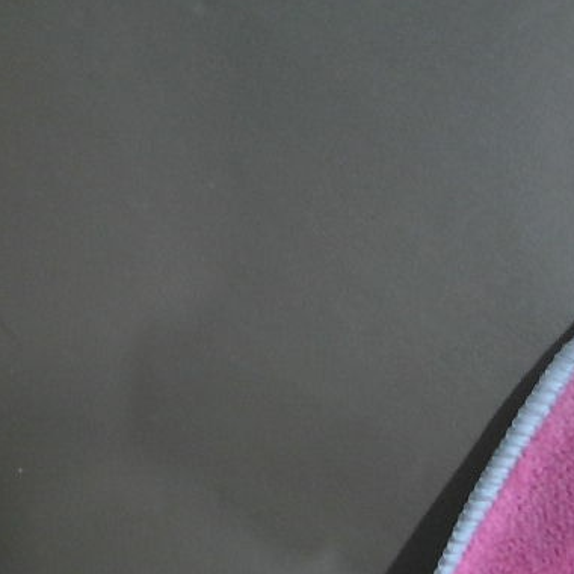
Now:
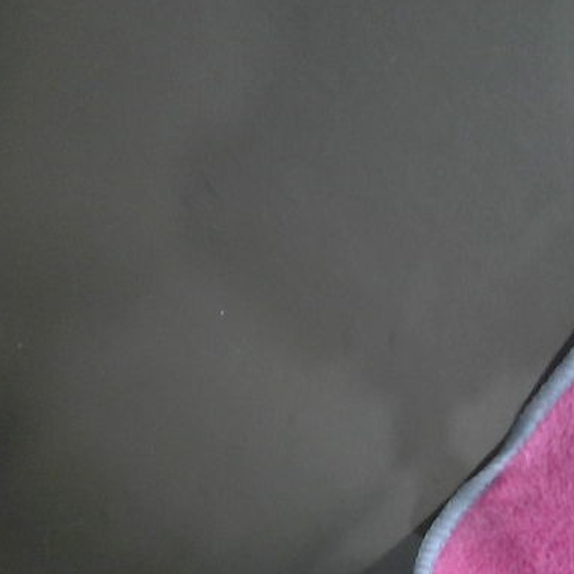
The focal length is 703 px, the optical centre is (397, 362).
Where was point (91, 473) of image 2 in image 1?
out of view
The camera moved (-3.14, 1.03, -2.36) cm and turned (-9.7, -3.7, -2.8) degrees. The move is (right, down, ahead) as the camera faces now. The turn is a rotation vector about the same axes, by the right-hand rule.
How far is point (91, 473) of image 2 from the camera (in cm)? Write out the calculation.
Same point in image 1: out of view, so can't triangulate
Estimated depth: about 22.8 cm
